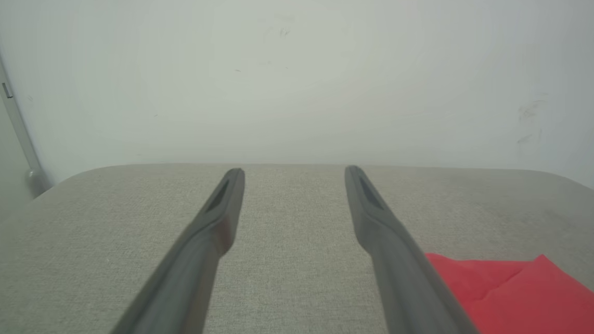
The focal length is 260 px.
Pixel (124, 40) has a depth from the camera of 56.6 centimeters.
Going straight from pixel (124, 40) to pixel (102, 66) covers 8.4 centimeters.
Measured from the camera, pixel (134, 324) is 5.3 centimeters away.
The depth of pixel (102, 66) is 58.8 centimeters.
Between pixel (373, 120) and pixel (201, 20), the greater distance from the camera belongs to pixel (373, 120).
Along the camera's viewing axis, pixel (504, 165) is 78.0 centimeters out.
distance from pixel (373, 120) to pixel (201, 20) is roughly 48.3 centimeters
Relative to the camera, pixel (531, 130) sits at a depth of 73.4 centimeters.
